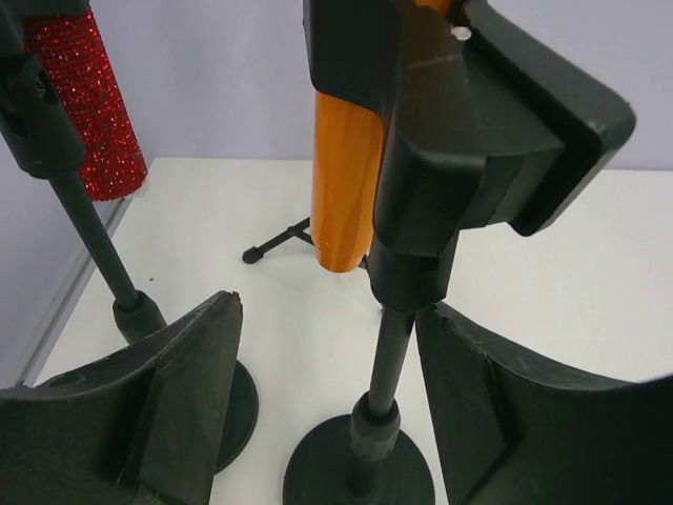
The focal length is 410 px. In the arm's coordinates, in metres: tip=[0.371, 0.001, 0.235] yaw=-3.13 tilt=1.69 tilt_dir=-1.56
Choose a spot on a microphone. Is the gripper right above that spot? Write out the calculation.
Microphone: pixel (66, 42)
Where the gripper would land: (325, 486)
Error right in the image: about -0.104 m
Error up in the image: about 0.078 m
Image right, in the arm's axes = (cos(yaw), sin(yaw)) = (cos(-3.13), sin(-3.13)) = (-1.000, -0.012)
Image up, in the arm's axes = (-sin(yaw), cos(yaw)) = (0.012, -1.000)
Move = error right * image right + error up * image up = -0.104 * (-1.000, -0.012) + 0.078 * (0.012, -1.000) = (0.105, -0.077) m
Goal = tip + move = (0.371, 0.001) + (0.105, -0.077) = (0.476, -0.076) m
Distance to move = sqrt(0.105^2 + (-0.077)^2) = 0.130 m
Lined up (within 0.02 m)? 0.130 >= 0.02, so no
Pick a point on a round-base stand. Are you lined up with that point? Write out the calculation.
Round-base stand: pixel (319, 468)
Where the gripper would land: (325, 486)
Error right in the image: about -0.005 m
Error up in the image: about 0.011 m
Image right, in the arm's axes = (cos(yaw), sin(yaw)) = (cos(-3.13), sin(-3.13)) = (-1.000, -0.012)
Image up, in the arm's axes = (-sin(yaw), cos(yaw)) = (0.012, -1.000)
Move = error right * image right + error up * image up = -0.005 * (-1.000, -0.012) + 0.011 * (0.012, -1.000) = (0.005, -0.011) m
Goal = tip + move = (0.371, 0.001) + (0.005, -0.011) = (0.376, -0.010) m
Distance to move = sqrt(0.005^2 + (-0.011)^2) = 0.012 m
Lined up (within 0.02 m)? 0.012 < 0.02, so yes
